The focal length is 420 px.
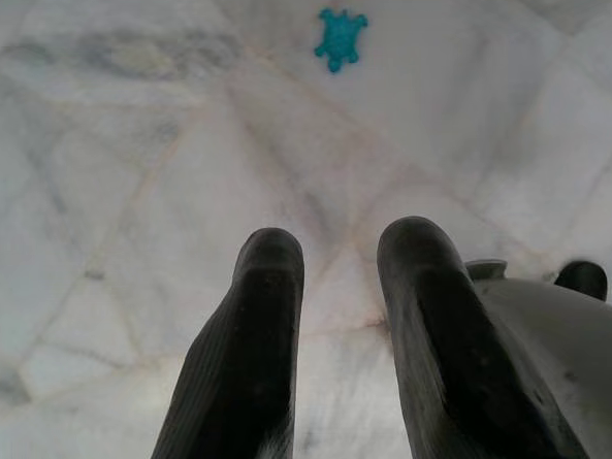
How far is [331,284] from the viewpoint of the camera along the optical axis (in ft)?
2.046

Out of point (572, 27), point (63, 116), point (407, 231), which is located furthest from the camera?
point (63, 116)

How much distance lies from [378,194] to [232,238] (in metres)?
0.228

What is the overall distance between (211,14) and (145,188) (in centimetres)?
28.1

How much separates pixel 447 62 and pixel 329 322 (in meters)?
0.421

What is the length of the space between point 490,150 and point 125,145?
55.0 cm

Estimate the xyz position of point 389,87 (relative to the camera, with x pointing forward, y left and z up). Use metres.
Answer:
(0.609, -0.123, 0.209)

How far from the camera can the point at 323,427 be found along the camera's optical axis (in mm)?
628

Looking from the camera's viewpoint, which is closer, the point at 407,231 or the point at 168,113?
the point at 407,231

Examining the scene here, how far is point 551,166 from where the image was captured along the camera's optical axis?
1.962ft

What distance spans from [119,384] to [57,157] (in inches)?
14.52

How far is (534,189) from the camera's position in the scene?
601 mm

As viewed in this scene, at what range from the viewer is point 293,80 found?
61.9 cm

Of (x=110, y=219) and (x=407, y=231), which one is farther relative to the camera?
(x=110, y=219)

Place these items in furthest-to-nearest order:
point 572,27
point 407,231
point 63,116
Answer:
point 63,116
point 572,27
point 407,231

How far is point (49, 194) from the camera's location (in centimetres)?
65.9

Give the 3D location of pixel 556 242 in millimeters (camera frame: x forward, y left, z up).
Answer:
(599, -366, -20)

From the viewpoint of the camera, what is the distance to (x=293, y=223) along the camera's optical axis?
626mm

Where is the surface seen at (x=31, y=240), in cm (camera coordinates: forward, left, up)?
(66.3, 43.4, -1.8)

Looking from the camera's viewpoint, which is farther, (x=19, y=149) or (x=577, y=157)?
(x=19, y=149)

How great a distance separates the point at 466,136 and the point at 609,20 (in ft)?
0.858

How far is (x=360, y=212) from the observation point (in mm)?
618

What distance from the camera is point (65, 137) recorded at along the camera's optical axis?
653 mm
